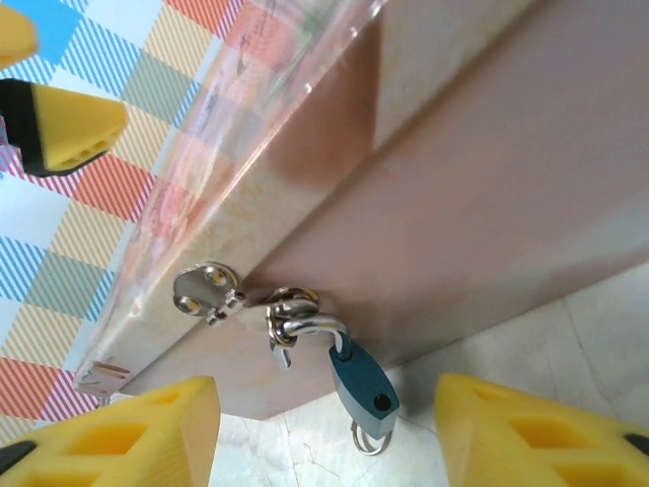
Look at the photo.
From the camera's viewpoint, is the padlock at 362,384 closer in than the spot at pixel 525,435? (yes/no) no
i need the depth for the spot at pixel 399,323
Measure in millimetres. 112 millimetres
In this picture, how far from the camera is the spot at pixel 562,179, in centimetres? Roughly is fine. 7 centimetres
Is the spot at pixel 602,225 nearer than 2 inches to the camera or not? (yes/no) no
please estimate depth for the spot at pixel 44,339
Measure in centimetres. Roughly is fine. 62 centimetres
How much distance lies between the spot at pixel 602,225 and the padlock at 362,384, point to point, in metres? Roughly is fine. 0.07 metres
